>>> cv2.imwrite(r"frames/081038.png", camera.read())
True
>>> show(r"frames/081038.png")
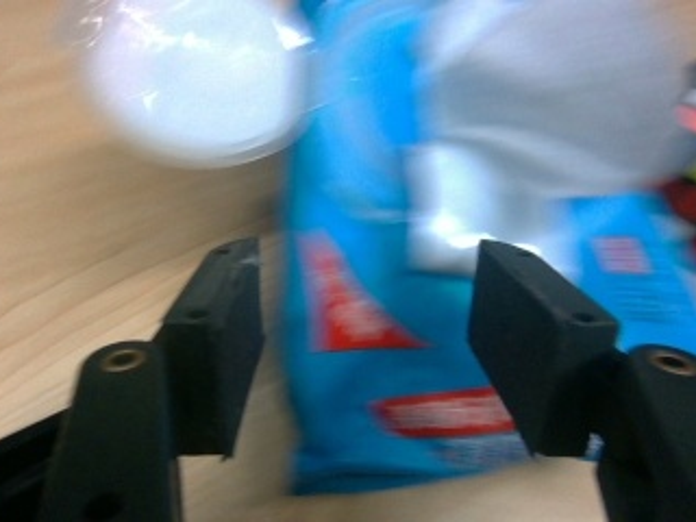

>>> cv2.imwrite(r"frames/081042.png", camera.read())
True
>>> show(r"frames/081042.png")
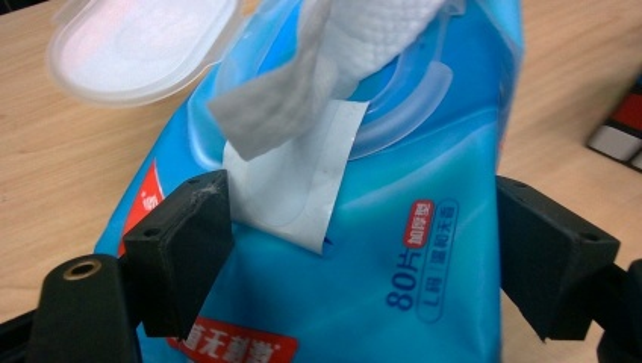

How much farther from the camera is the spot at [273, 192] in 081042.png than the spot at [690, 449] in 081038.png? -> 5.0 cm.
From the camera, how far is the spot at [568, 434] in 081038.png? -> 7.8 cm.
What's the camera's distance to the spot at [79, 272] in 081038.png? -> 18.3 cm.
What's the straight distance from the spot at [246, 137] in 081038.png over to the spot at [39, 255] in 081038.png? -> 10.6 cm.
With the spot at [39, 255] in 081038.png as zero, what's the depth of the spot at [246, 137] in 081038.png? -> -3.6 cm.
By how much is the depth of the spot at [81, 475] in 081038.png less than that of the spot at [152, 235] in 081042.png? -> 2.0 cm.
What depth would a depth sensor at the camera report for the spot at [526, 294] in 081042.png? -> 7.6 cm.
